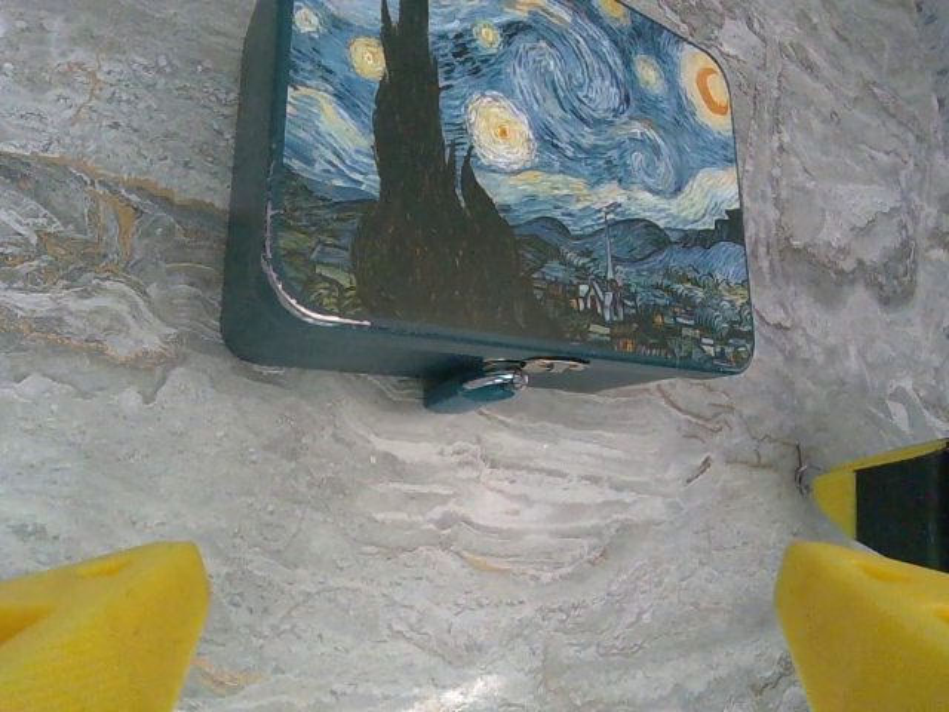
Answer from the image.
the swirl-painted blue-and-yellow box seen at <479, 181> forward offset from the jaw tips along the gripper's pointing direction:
9.1 cm
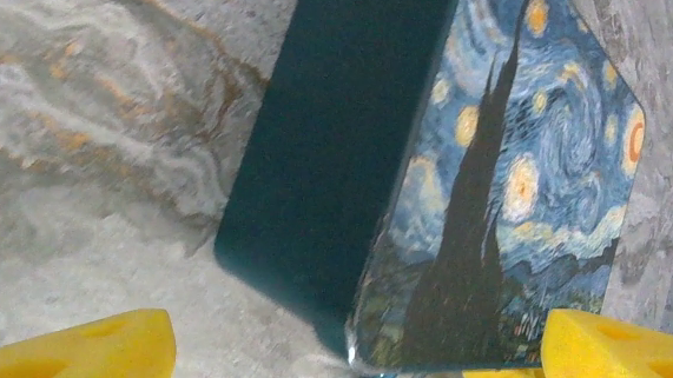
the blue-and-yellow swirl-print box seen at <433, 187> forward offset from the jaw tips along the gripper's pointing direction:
3.6 cm
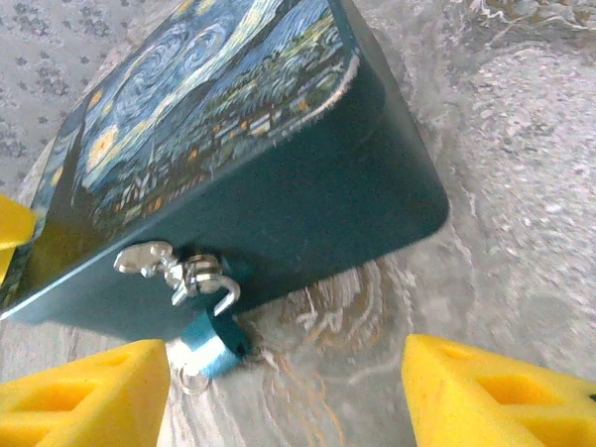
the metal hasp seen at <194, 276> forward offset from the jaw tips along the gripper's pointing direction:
3.7 cm
